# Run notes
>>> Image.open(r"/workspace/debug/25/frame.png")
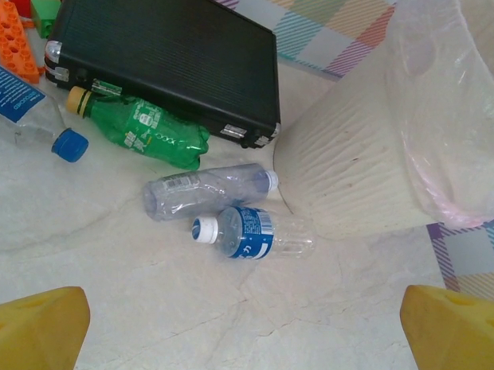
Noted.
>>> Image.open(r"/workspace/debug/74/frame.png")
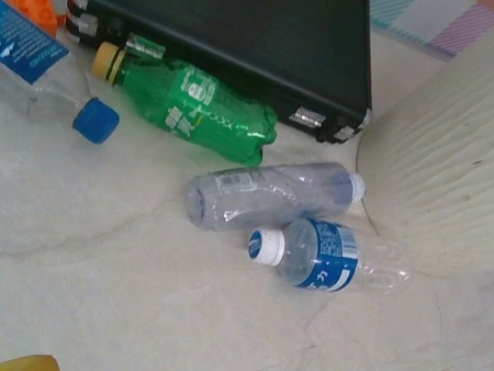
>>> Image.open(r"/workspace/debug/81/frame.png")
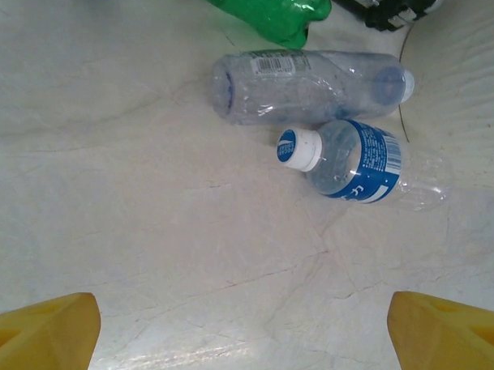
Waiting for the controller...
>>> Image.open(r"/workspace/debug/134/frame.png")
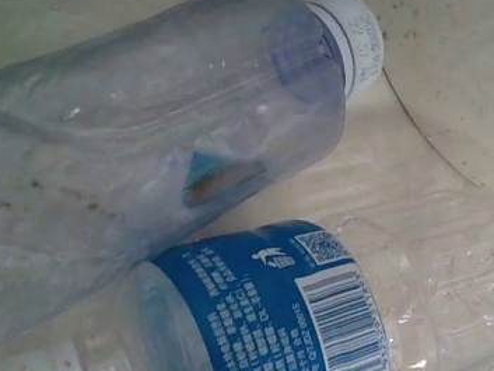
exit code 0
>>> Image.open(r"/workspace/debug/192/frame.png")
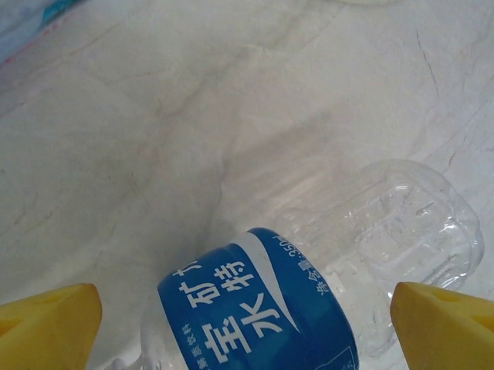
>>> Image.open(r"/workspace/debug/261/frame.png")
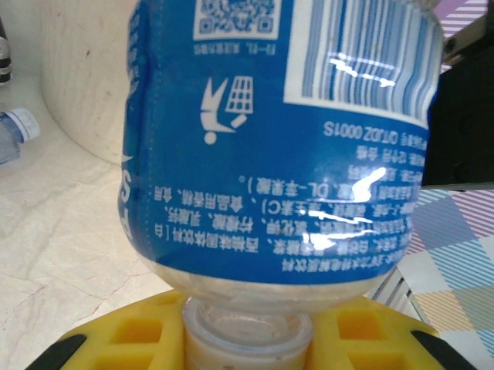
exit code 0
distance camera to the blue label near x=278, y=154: 53 millimeters
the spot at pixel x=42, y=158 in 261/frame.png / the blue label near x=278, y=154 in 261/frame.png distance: 356 millimeters
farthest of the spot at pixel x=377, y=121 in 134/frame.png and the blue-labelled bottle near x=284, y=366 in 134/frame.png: the spot at pixel x=377, y=121 in 134/frame.png
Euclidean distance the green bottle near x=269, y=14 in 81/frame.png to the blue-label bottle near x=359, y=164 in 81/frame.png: 123 millimeters
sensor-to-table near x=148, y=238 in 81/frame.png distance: 221 millimeters
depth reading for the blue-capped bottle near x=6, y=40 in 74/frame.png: 311 millimeters
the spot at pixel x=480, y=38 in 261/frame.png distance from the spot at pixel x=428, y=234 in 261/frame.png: 570 millimeters
